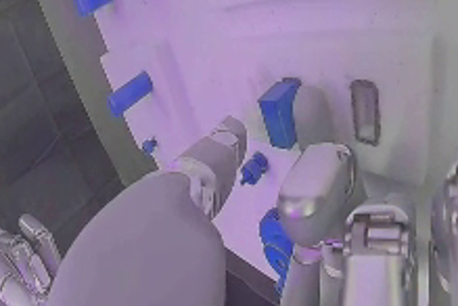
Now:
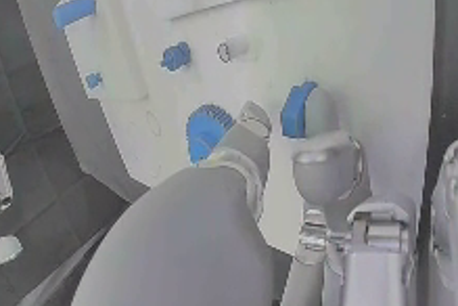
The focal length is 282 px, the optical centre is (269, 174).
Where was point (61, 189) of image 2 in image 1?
[97, 189]
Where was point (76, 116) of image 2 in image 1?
[119, 143]
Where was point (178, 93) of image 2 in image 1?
[251, 189]
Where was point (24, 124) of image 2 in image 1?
[58, 129]
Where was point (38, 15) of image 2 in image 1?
[73, 44]
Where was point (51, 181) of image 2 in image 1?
[86, 181]
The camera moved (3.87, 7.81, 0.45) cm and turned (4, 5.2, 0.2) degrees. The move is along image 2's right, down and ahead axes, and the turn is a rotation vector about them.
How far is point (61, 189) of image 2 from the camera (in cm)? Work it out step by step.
Same point in image 1: (97, 189)
Lens distortion: too large to triangulate
Estimated depth ≈ 105.5 cm
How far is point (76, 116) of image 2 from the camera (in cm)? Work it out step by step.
Same point in image 1: (119, 143)
Lens distortion: too large to triangulate
Estimated depth ≈ 47.2 cm
